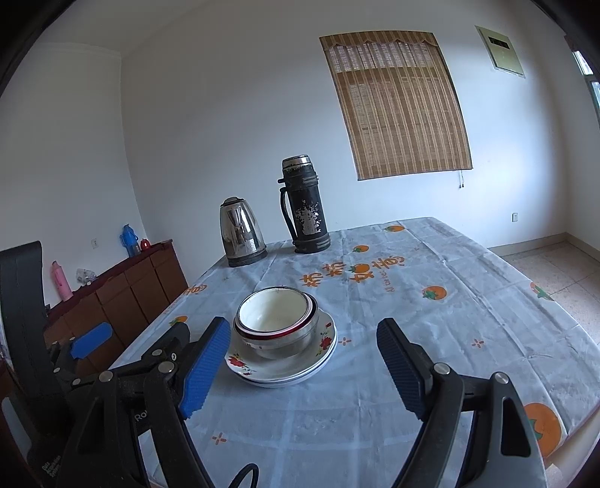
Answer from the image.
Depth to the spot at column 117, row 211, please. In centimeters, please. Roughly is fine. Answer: about 202 cm
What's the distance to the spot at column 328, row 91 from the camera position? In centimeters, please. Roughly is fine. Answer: about 164 cm
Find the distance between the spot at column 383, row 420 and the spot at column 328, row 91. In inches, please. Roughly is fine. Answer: about 86 in
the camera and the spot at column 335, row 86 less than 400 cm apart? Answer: yes
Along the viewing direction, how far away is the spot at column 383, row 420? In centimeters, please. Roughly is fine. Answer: about 20 cm
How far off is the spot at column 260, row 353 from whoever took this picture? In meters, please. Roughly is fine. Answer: about 0.31 m
